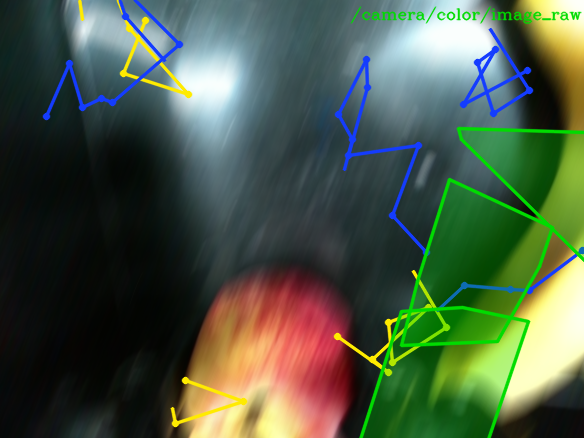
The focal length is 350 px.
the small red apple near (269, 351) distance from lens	4.6 inches.
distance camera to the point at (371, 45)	5.4 inches.
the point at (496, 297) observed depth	5.8 inches.
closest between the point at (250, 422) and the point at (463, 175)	The point at (250, 422).
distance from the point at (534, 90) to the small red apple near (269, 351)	5.4 inches.
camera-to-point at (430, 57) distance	5.3 inches.
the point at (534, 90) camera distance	5.3 inches.
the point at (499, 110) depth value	5.4 inches.
